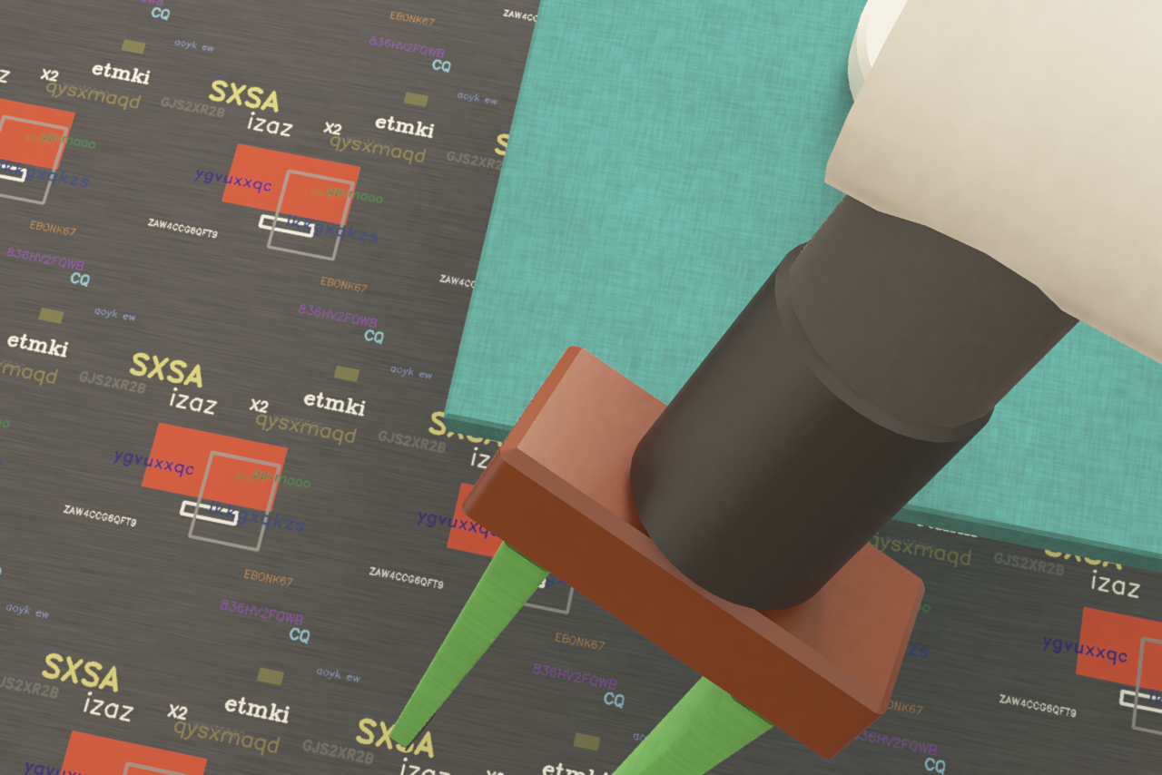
**How far back from the lens is point 1070,64 (centimetres)? Just the number.**
31.4

**How far back from the lens is point 196,95 (centimetres)? Just the number.**
181.0

**How far back from the lens is point 379,183 (centimetres)? Just the number.**
178.2

